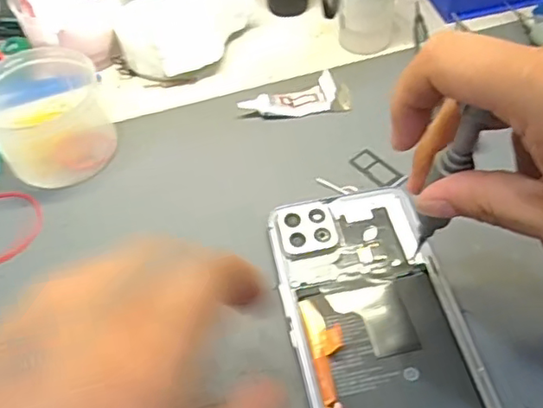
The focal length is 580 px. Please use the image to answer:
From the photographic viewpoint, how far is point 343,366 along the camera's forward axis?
24.2 centimetres

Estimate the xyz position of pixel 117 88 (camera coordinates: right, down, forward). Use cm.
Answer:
(-10.0, -7.5, 37.6)

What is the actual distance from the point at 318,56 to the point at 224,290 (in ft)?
0.90

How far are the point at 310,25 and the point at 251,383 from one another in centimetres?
26.3

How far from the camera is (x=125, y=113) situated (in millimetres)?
354

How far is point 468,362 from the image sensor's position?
241 millimetres

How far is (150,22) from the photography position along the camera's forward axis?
14.86 inches

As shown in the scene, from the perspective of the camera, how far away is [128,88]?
377 mm

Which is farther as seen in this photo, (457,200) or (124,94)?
(124,94)

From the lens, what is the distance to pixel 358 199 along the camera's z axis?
300mm

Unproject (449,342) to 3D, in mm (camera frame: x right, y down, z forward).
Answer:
(77, 60, 247)

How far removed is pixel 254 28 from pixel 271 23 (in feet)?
0.04

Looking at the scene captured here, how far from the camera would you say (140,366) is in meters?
0.12

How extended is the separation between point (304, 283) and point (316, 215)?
3.8cm

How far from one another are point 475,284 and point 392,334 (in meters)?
0.05

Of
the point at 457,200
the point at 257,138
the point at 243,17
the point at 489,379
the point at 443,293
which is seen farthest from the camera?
the point at 243,17

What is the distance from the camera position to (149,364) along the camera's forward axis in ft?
0.42

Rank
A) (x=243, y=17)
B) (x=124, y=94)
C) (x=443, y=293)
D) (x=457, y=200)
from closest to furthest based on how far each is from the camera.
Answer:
(x=457, y=200)
(x=443, y=293)
(x=124, y=94)
(x=243, y=17)

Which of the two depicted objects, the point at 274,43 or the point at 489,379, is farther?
the point at 274,43

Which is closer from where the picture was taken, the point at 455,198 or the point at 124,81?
the point at 455,198

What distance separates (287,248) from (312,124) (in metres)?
0.09

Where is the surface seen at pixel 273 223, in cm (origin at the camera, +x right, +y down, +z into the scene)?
(0.1, 1.0, 29.0)

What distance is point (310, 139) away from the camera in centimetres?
33.5
